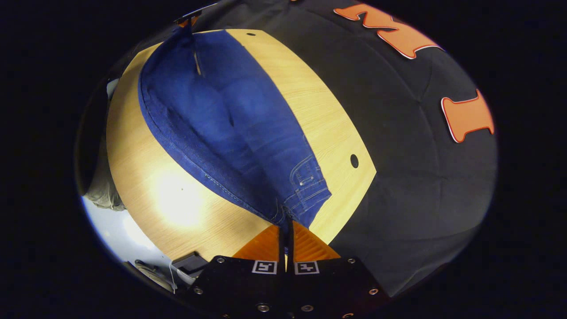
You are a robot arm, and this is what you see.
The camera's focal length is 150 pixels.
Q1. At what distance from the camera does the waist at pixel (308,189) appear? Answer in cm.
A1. 31.2 centimetres

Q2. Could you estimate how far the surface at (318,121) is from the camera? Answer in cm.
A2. 37.9 centimetres

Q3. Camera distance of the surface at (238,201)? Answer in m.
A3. 0.224 metres

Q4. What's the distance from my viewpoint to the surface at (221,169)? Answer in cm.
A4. 21.9 centimetres

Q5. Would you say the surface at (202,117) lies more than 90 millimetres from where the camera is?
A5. Yes

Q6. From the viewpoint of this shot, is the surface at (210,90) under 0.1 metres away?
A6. No

